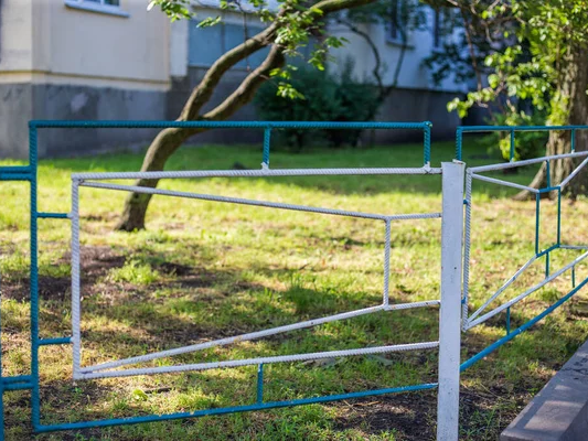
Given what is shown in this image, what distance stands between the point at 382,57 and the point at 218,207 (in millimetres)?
11167

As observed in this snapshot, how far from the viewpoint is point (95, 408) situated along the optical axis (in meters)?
3.51

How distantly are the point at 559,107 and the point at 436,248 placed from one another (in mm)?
3477

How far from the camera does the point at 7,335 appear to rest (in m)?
4.49

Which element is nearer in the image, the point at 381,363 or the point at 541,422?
the point at 541,422

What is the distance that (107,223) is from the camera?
26.8 feet

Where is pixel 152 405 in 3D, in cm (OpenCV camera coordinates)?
(-61, 79, 355)

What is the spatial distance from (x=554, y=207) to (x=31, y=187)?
8035 millimetres

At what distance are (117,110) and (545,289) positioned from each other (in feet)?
32.7

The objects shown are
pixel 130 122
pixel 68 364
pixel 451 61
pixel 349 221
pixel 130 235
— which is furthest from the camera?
pixel 451 61

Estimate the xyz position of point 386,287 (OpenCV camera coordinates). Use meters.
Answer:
(0.36, 0.26, 3.22)

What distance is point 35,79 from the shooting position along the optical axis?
12.7 metres

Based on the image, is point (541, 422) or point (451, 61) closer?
point (541, 422)

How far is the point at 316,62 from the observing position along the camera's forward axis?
6.11 metres

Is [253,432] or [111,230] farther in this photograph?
[111,230]

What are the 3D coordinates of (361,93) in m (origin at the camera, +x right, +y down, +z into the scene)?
(1.39, -2.64, 17.10)

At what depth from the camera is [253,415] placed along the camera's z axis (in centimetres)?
348

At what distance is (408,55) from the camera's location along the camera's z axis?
66.9 feet

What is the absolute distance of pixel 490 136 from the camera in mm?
13980

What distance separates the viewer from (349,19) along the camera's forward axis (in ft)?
59.6

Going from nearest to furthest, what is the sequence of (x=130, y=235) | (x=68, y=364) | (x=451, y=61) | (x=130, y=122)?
1. (x=130, y=122)
2. (x=68, y=364)
3. (x=130, y=235)
4. (x=451, y=61)

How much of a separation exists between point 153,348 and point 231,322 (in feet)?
2.20

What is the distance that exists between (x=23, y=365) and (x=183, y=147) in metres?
11.1
